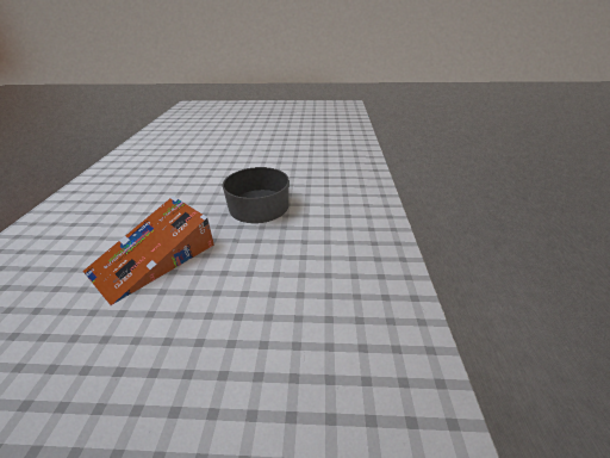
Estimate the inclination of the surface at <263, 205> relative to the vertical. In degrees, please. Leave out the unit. 3
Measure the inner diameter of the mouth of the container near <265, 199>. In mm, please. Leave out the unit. 117
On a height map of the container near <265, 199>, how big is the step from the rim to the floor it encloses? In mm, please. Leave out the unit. 49
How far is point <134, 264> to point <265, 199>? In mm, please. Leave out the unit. 222
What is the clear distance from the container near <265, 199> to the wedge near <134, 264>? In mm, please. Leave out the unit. 67
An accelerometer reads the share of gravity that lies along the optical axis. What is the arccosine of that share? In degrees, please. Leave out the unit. 53
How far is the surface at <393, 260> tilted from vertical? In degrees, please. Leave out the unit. 90
